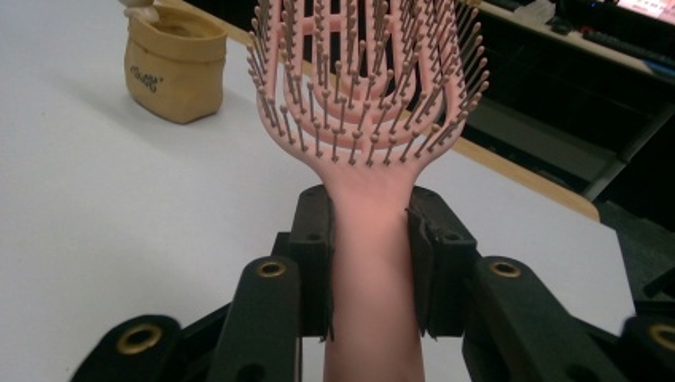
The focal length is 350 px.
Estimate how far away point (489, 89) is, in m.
1.583
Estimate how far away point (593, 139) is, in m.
1.468
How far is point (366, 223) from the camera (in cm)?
9.0
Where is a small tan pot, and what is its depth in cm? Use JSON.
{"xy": [174, 58], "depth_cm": 26.8}
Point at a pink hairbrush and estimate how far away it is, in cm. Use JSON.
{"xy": [378, 107], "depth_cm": 9.2}
